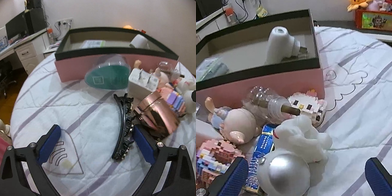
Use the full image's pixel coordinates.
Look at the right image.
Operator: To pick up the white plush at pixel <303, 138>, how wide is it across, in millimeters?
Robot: 30 millimeters
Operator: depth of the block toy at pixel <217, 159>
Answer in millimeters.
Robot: 134 millimeters
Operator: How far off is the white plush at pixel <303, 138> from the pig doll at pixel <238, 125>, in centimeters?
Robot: 7.8 centimeters
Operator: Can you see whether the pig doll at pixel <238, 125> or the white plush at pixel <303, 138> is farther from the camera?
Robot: The pig doll
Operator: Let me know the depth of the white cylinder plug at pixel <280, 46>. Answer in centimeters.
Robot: 23.3 centimeters
